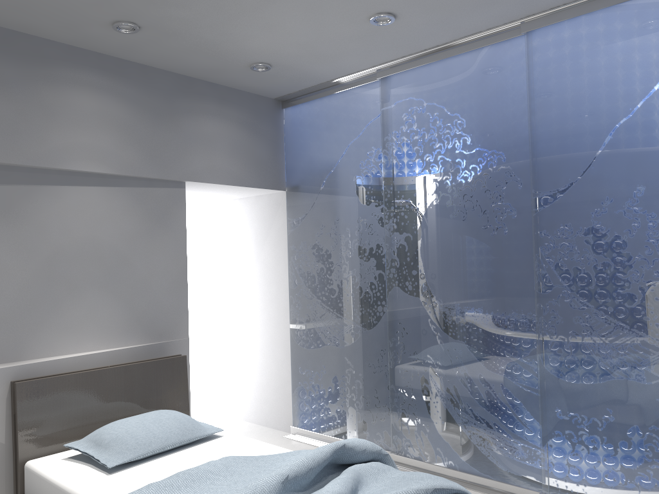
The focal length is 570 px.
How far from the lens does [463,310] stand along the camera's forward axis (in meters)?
3.55

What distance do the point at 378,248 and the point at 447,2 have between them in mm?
1680

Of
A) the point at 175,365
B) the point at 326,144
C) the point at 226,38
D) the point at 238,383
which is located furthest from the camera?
the point at 238,383

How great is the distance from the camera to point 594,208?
299cm

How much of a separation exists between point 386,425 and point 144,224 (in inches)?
84.8

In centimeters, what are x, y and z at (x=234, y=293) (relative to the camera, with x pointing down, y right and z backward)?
(43, -87, -520)

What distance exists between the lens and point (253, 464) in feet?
8.87

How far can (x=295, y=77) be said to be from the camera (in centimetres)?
414

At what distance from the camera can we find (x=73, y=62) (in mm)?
3425

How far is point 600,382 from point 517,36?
198cm

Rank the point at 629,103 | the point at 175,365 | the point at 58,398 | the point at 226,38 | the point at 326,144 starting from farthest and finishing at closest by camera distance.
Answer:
the point at 326,144
the point at 175,365
the point at 226,38
the point at 58,398
the point at 629,103

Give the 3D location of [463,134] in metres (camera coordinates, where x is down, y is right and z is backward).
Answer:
(-0.70, 0.83, -3.55)

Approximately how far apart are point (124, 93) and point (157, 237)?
0.96 metres

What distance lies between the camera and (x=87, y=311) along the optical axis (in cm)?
349

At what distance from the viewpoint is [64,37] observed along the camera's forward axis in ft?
10.8

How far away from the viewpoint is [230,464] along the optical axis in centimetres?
265

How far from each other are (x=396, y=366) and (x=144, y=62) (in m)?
2.63

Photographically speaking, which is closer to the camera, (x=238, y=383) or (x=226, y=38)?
(x=226, y=38)

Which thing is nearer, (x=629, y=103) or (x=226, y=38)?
(x=629, y=103)

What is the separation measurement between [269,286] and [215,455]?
2070mm

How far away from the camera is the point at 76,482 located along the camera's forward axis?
2636 mm

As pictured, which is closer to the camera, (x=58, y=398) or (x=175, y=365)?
(x=58, y=398)

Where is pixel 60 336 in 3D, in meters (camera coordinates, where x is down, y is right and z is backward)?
(0.53, -1.58, -3.37)
